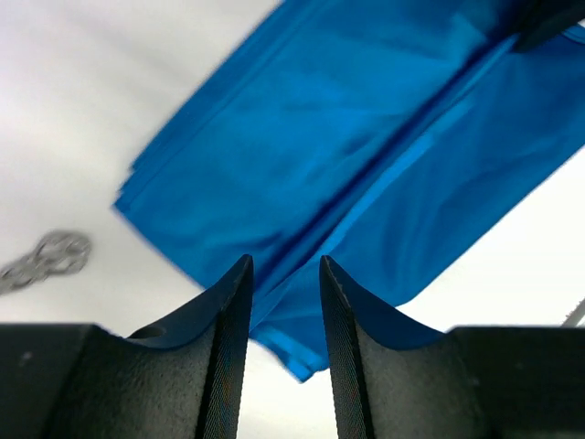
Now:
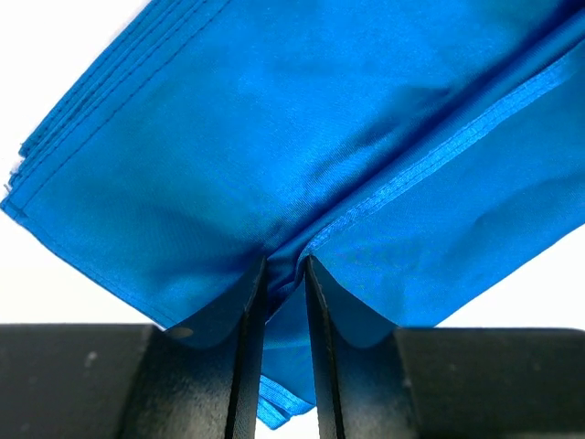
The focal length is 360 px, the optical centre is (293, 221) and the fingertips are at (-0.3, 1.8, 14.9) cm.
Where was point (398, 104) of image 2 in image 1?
[370, 125]
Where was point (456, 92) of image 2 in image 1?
[409, 115]
